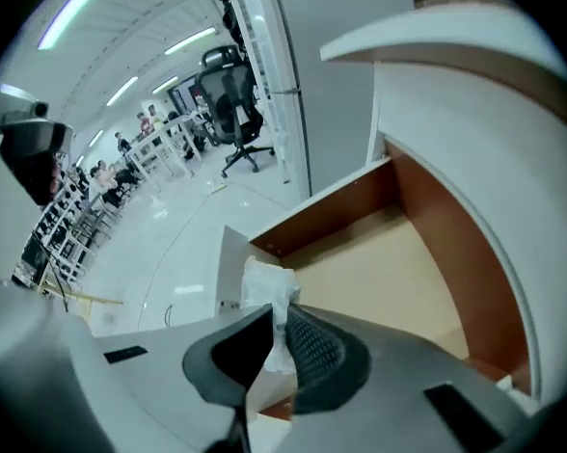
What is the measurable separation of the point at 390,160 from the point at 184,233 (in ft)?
4.55

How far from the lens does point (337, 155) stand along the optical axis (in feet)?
1.99

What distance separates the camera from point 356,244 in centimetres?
26.4

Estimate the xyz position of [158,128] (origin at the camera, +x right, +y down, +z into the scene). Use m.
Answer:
(-1.399, -1.128, 1.136)

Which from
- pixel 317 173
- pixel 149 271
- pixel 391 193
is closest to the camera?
pixel 391 193

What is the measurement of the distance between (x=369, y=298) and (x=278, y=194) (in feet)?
3.52

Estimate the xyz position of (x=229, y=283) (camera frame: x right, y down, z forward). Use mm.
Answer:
(-75, 79, 184)

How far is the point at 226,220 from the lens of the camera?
111.5 centimetres

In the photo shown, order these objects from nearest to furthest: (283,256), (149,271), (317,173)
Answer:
(283,256), (317,173), (149,271)

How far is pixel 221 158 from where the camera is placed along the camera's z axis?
1802 mm

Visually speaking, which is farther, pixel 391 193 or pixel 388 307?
pixel 391 193

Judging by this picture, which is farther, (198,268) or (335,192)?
(198,268)

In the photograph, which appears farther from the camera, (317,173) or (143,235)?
(143,235)

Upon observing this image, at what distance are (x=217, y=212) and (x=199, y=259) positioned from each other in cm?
44.1

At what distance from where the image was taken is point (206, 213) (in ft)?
3.94

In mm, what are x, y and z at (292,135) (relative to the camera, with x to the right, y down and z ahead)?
(38, -355, 514)

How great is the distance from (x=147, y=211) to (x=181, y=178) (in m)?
0.66

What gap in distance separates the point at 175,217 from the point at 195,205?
25.9cm

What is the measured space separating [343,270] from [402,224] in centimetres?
14.0

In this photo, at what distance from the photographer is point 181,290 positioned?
2.665 feet

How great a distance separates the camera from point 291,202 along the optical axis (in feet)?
3.66

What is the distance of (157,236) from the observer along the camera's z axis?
1.16 meters

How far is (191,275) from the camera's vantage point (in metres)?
0.87
